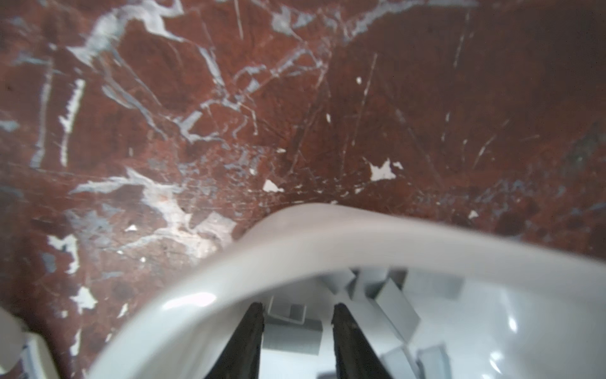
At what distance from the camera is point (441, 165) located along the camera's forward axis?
98 millimetres

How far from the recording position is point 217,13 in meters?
0.079

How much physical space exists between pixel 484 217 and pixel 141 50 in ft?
0.537

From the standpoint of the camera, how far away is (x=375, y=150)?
0.093 meters

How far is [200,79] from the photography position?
82 millimetres

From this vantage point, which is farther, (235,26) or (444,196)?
(444,196)

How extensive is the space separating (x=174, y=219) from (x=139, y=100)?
45 mm

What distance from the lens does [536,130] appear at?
0.324 ft

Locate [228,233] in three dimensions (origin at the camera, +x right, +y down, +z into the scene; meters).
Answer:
(-0.030, 0.018, 0.094)

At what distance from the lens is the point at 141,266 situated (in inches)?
3.69

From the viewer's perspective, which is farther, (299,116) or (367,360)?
(299,116)

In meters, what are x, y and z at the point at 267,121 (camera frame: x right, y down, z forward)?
(-0.011, -0.027, 0.087)

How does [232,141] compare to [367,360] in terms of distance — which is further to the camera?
[232,141]

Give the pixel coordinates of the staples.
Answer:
(292, 338)

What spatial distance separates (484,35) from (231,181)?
0.395 ft

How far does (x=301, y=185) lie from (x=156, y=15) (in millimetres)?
80

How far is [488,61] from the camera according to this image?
9.1cm

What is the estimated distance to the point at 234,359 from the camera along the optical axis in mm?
63
